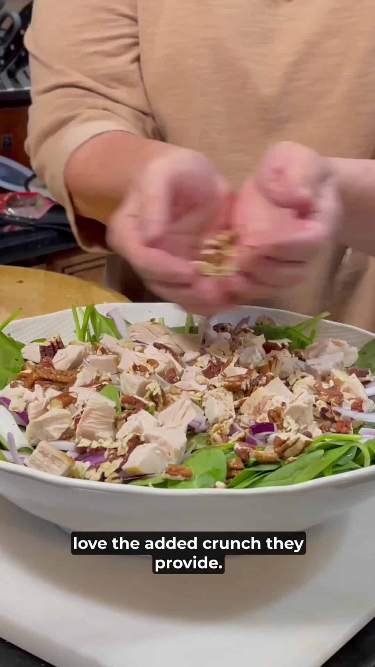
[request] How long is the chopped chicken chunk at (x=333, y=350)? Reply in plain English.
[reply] End to end, the chopped chicken chunk at (x=333, y=350) spans about 31 millimetres.
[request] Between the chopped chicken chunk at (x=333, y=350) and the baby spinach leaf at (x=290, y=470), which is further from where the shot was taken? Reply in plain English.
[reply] Measured from the camera, the farther of the baby spinach leaf at (x=290, y=470) and the chopped chicken chunk at (x=333, y=350) is the chopped chicken chunk.
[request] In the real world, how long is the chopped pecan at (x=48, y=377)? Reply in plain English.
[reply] Measured end to end, the chopped pecan at (x=48, y=377) is approximately 31 millimetres.
